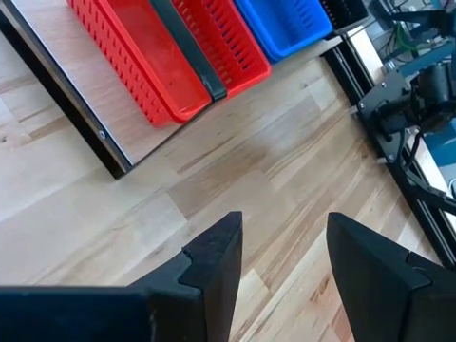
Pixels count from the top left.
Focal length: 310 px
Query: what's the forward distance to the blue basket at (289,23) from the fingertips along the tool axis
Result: About 32.2 cm.
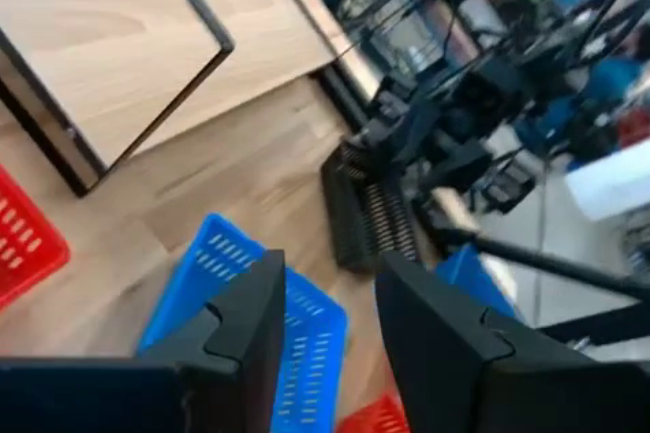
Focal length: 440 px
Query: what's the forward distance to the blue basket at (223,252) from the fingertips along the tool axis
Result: About 21.9 cm.
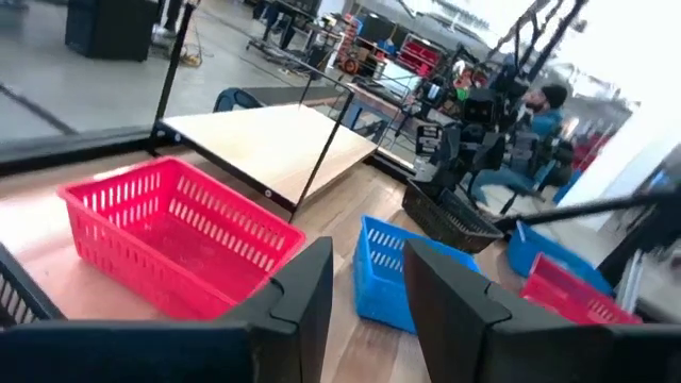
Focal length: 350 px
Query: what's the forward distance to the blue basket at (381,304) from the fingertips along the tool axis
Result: About 18.1 cm.
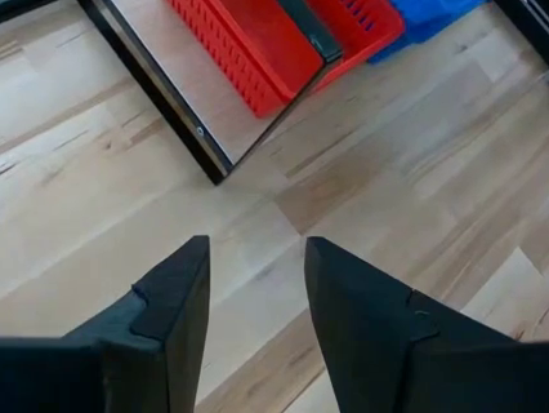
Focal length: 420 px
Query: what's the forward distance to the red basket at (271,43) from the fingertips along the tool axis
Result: About 25.7 cm.
